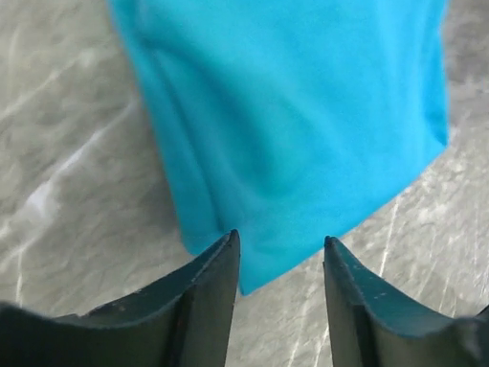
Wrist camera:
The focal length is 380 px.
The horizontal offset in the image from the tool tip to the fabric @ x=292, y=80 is 3 millimetres to the right.
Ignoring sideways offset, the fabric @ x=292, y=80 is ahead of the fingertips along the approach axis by 90 millimetres.
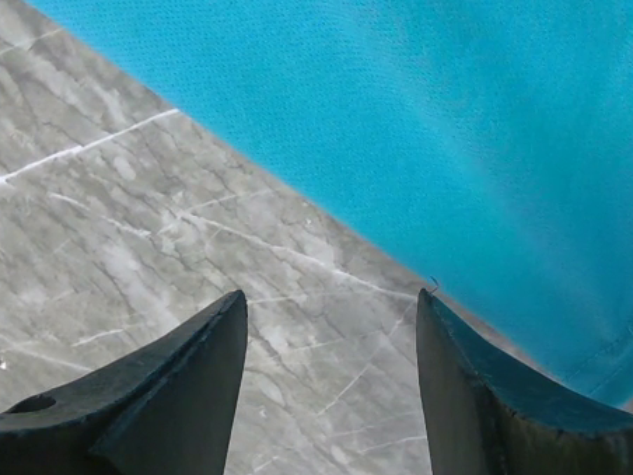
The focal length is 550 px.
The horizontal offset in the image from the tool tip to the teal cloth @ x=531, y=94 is 57 millimetres to the right.
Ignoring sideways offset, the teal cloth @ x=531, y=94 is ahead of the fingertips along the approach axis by 51 millimetres.
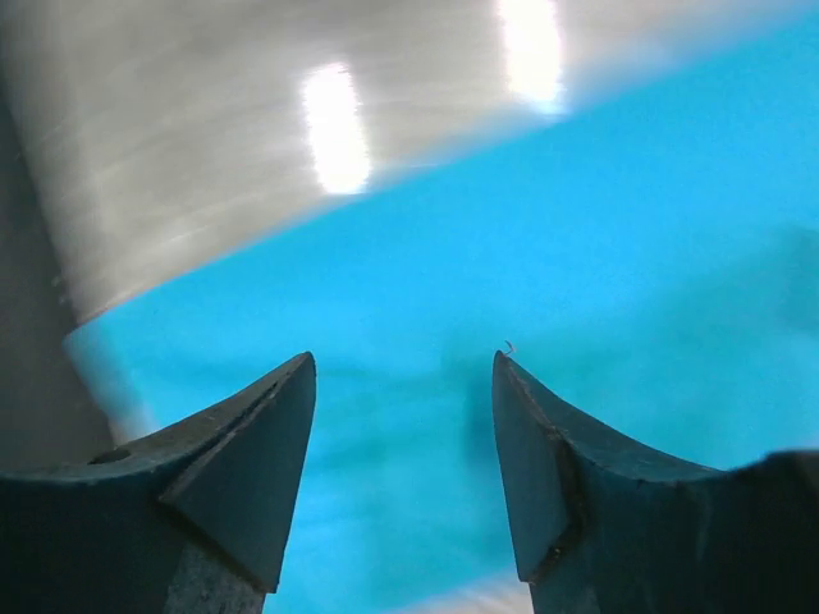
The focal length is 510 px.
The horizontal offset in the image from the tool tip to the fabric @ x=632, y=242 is 105 millimetres to the right.
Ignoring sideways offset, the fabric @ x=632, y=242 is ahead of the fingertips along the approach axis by 93 millimetres.
